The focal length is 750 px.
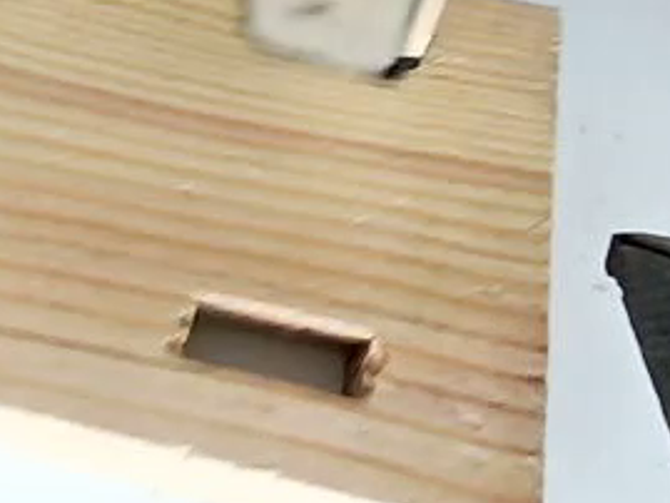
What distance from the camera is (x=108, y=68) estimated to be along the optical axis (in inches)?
6.60

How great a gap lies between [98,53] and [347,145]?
6.3cm

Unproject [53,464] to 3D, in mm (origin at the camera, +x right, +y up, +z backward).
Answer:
(-54, -41, -143)

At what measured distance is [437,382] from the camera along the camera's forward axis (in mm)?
140

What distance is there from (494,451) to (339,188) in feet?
0.19

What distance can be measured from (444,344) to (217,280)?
0.04 meters

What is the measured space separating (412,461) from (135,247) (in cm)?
6.4

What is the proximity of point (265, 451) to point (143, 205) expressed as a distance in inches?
2.15

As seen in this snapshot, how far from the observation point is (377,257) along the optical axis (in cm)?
15.1

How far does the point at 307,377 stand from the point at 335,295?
0.02 metres

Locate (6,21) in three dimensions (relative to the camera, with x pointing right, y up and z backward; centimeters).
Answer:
(-8.0, 5.6, -17.2)

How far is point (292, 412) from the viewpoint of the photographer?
133 millimetres

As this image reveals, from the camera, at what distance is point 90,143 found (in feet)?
0.51

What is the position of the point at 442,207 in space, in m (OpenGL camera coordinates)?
(0.022, 0.009, -0.159)

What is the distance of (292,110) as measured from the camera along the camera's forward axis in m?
0.17

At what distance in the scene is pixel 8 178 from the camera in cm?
14.9

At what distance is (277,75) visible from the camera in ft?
0.57

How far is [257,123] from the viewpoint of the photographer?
16.4cm
